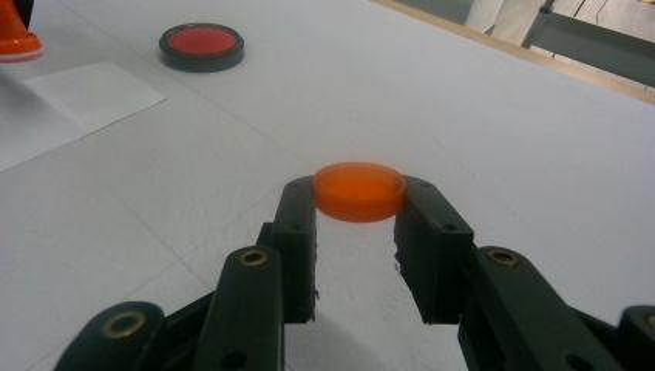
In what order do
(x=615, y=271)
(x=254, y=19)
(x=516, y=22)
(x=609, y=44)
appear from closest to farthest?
(x=615, y=271), (x=254, y=19), (x=609, y=44), (x=516, y=22)

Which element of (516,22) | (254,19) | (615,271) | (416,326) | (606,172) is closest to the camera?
(416,326)

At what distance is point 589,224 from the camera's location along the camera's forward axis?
0.648 ft

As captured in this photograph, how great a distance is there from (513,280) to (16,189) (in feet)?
0.735

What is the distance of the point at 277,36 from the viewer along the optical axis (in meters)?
0.332

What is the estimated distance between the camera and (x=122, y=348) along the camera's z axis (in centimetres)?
5.1

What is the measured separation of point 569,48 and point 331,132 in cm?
145.2

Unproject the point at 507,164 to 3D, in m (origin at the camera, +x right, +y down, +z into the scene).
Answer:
(0.125, -0.015, 0.230)

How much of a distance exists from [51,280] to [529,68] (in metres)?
0.418

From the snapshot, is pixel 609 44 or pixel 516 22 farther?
pixel 516 22

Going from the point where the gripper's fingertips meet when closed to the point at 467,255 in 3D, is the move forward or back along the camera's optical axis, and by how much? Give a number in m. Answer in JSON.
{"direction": "back", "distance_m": 0.039}

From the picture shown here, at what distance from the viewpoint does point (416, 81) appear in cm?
30.0

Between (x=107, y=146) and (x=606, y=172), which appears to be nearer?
(x=107, y=146)

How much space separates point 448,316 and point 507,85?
30.2 cm

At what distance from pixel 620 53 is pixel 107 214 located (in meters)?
1.522

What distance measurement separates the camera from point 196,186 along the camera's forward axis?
187mm

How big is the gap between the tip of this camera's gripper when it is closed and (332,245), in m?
0.062

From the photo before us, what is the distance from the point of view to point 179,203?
0.582 ft

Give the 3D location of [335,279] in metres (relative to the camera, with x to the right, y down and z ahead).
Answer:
(0.005, 0.043, 0.157)

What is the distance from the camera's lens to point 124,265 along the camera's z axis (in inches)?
5.91

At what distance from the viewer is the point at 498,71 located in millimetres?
332

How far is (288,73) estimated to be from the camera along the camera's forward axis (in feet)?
0.930

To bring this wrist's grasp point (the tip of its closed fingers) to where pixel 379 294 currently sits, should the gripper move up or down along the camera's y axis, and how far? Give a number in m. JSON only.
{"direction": "down", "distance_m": 0.042}

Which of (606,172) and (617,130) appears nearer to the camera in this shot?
(606,172)

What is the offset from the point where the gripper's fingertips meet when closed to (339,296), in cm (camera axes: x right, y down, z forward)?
(-0.3, 4.1, 3.9)

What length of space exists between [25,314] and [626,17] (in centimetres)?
216.4

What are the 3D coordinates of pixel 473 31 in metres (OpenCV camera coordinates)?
(0.203, -0.213, 0.460)
